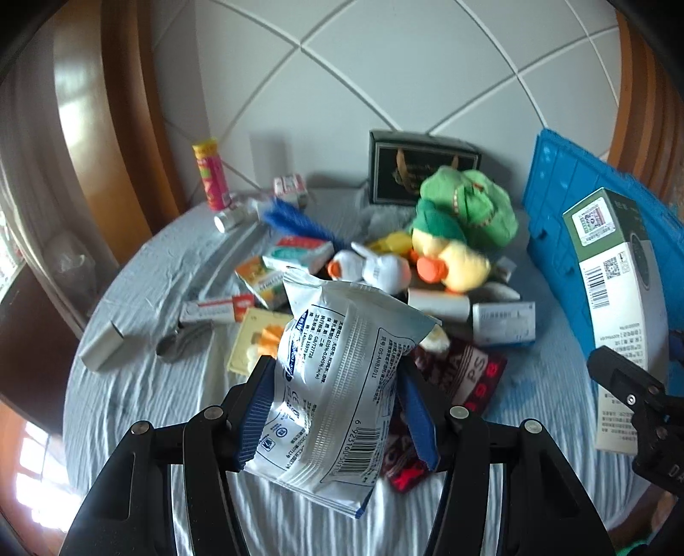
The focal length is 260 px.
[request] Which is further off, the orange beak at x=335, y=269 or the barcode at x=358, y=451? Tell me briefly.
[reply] The orange beak is further away.
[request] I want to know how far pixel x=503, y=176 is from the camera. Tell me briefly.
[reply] Approximately 640 millimeters.
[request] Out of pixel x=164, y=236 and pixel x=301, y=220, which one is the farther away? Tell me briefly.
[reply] Pixel x=164, y=236.
